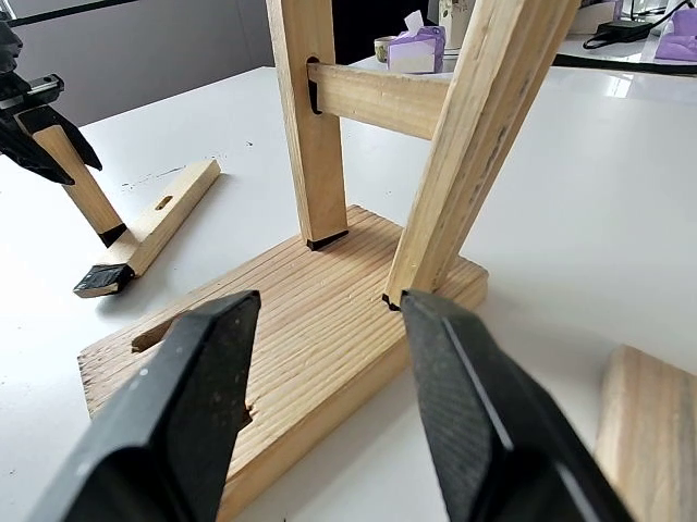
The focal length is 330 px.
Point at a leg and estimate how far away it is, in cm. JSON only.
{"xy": [301, 22], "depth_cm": 17.6}
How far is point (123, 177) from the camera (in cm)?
44.5
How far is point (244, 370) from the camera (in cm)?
9.0
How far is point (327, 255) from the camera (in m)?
0.238
